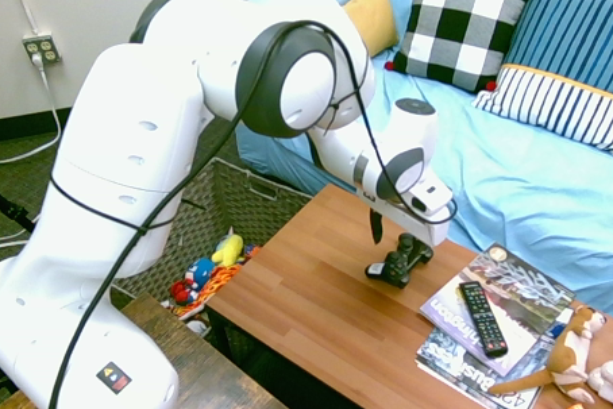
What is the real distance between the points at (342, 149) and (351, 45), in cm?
28.8
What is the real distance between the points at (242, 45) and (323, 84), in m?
0.077
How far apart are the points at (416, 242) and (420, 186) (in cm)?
13.0
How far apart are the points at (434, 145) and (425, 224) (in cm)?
15.1
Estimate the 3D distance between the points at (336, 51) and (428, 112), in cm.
32.6
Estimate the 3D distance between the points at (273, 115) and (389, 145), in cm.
39.9
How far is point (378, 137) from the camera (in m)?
0.841
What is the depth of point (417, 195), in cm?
91.8
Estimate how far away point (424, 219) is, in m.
0.953
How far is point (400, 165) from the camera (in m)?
0.812
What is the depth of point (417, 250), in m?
1.018
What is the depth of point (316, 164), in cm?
89.5
